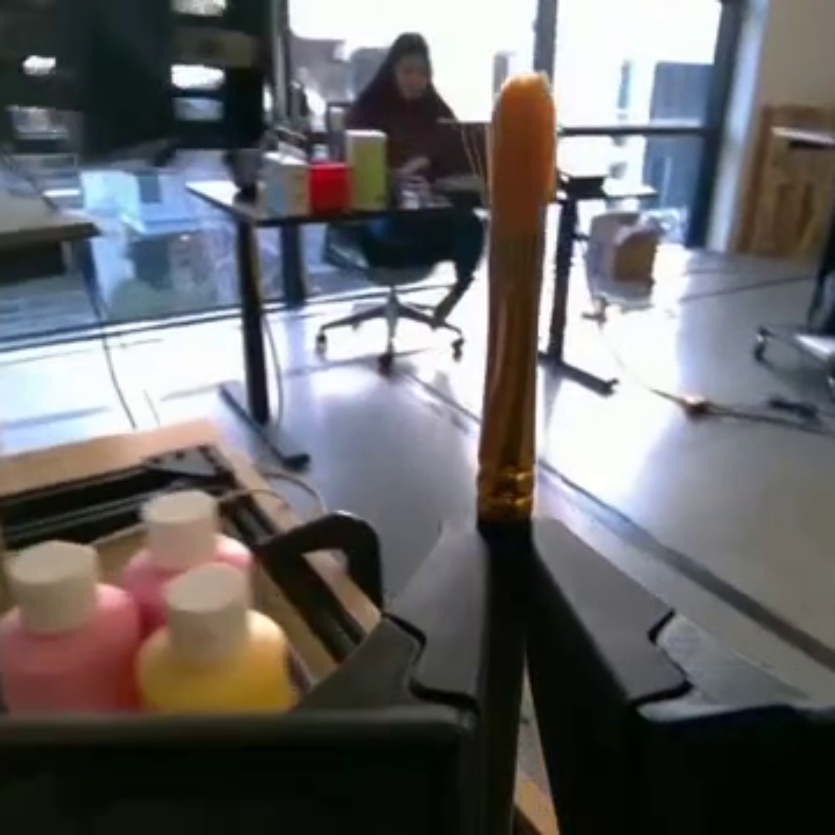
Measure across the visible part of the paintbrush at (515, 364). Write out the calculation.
Physical size ≈ 5.5 cm
Endpoints: (509, 524), (526, 74)
Size in the image = √((526 - 509)² + (524 - 74)²) = 450 px
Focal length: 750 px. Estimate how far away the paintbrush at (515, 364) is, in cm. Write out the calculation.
Distance from the camera = focal length · physical size / size in the image = 750 · 5.5 / 450 = 9.2 cm
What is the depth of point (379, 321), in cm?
368.6
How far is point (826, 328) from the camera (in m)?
3.25
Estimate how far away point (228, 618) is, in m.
0.25
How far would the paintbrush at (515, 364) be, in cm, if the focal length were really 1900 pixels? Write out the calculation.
Distance from the camera = focal length · physical size / size in the image = 1900 · 5.5 / 450 = 23.2 cm
